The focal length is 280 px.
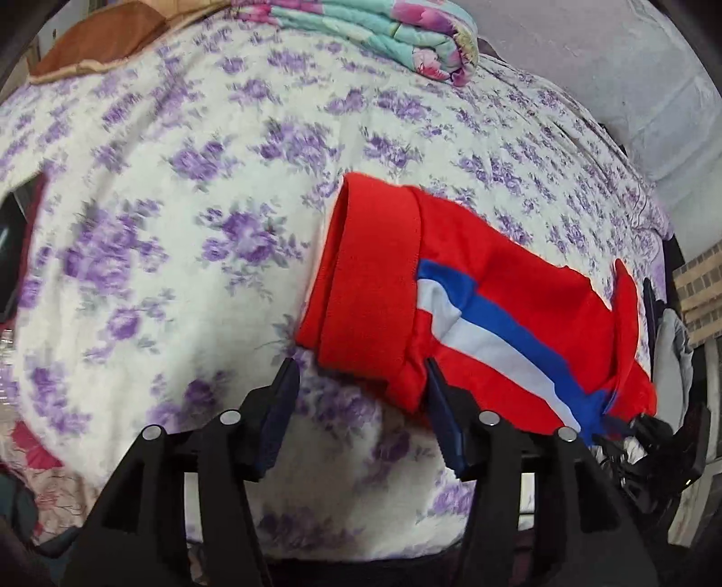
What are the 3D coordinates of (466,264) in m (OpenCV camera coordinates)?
(0.052, -0.015, 0.126)

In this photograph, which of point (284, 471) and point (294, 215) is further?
point (294, 215)

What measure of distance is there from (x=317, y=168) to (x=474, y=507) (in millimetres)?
207

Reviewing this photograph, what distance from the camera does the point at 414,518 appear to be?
0.400 feet

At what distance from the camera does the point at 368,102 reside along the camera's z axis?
0.786ft

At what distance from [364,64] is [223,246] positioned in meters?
0.322

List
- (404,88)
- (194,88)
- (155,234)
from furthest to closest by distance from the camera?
(404,88) → (194,88) → (155,234)

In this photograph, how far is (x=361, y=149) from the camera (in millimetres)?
208

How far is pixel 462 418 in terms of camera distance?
7.7 centimetres

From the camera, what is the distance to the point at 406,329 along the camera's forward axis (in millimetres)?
114

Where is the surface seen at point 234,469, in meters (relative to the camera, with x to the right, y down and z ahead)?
(-0.031, 0.043, 0.055)

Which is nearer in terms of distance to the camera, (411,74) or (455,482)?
(455,482)

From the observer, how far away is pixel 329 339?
11.3 centimetres

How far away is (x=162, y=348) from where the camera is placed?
11.0 centimetres

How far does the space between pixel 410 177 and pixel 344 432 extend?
194 mm

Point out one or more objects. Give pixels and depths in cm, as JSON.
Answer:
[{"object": "pants", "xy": [451, 289], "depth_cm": 12.5}, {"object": "bed", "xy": [181, 226], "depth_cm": 13.7}]

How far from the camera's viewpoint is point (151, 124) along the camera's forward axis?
0.150 meters

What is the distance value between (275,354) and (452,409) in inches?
3.42
